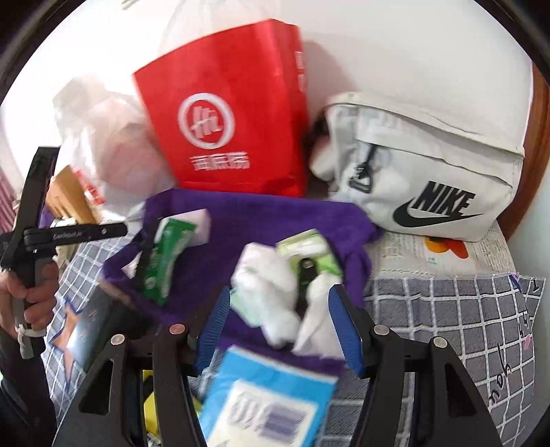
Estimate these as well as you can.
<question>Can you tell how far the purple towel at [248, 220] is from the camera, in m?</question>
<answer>0.314 m</answer>
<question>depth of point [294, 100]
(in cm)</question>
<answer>22.6 cm</answer>
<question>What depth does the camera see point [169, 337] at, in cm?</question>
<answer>6.5 cm</answer>
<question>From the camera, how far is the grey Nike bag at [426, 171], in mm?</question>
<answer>198 mm</answer>
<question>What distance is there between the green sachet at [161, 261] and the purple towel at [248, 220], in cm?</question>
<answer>14.1 cm</answer>
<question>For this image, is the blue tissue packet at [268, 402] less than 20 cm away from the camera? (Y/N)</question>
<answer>Y</answer>
